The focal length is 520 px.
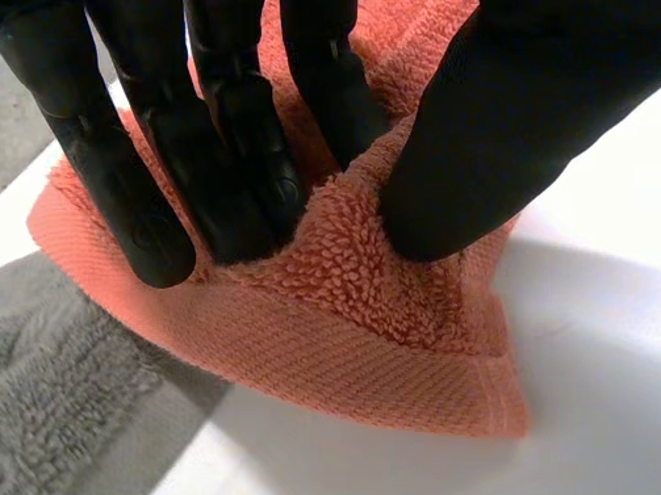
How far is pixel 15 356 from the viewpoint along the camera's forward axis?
14.5 centimetres

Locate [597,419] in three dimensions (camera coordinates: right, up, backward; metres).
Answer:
(0.053, -0.034, -0.103)

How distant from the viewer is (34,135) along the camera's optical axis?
0.549 metres

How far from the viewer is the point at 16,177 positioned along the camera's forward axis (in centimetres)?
54.3

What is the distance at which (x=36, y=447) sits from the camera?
4.99 inches

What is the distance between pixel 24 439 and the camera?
0.418 feet

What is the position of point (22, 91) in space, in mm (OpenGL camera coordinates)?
(-326, 166, -535)

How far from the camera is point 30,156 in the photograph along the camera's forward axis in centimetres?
54.9

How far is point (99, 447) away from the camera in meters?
0.129

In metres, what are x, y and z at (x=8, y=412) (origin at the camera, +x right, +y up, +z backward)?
(-0.086, -0.044, -0.130)

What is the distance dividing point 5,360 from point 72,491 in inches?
1.91

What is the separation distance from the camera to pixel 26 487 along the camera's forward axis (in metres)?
0.124

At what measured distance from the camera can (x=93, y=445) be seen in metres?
0.129
